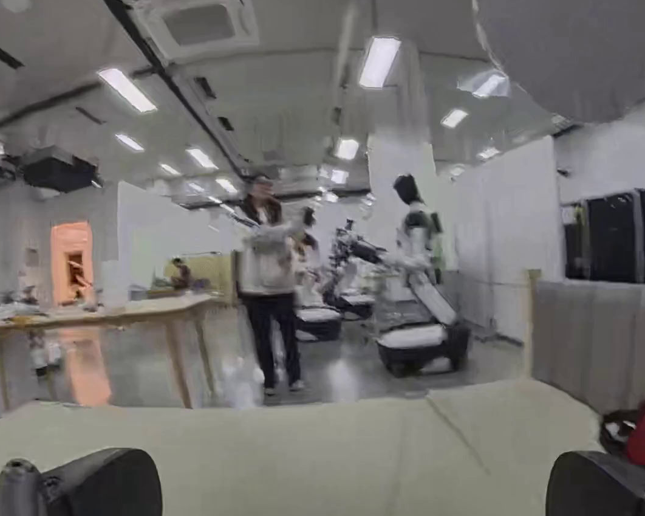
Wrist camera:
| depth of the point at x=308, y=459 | 0.7 m |
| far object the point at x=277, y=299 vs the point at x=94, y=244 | The point at x=94, y=244 |
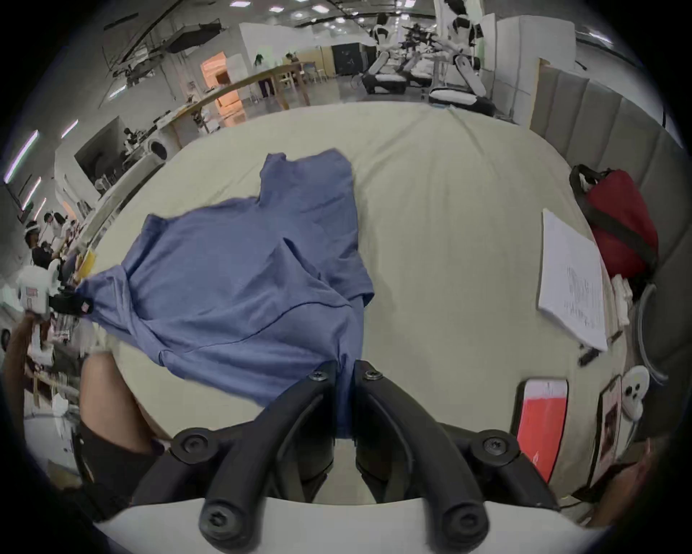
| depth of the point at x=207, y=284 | 0.2 m |
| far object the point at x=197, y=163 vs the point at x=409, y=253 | The point at x=197, y=163 |
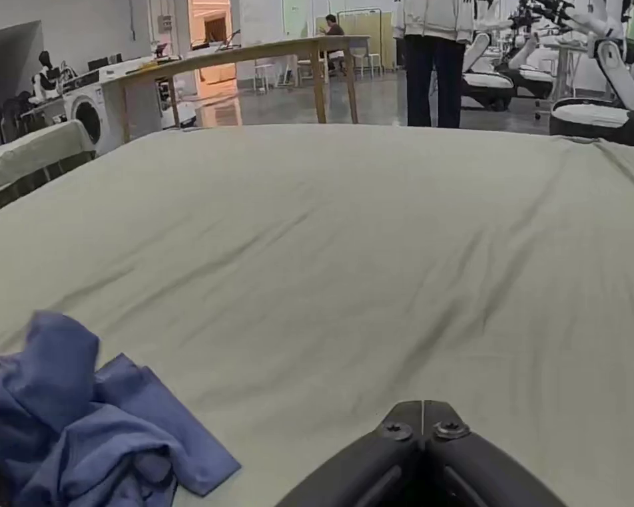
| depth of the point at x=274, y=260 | 0.4 m |
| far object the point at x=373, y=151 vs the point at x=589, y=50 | The point at x=589, y=50 |
